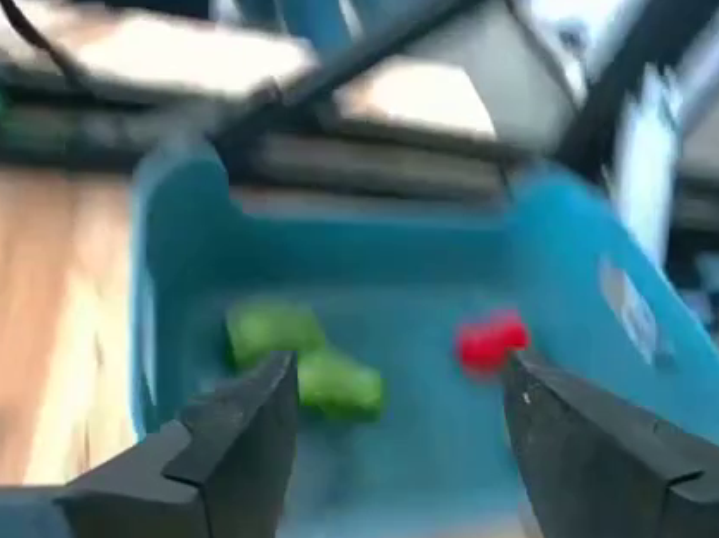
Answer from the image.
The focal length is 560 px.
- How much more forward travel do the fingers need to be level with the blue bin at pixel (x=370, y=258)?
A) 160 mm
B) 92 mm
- A
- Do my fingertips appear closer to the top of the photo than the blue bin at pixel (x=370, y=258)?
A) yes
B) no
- B
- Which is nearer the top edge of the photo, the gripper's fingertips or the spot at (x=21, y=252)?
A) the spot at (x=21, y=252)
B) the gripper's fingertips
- A
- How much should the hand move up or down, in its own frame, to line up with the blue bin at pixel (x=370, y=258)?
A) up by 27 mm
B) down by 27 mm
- B
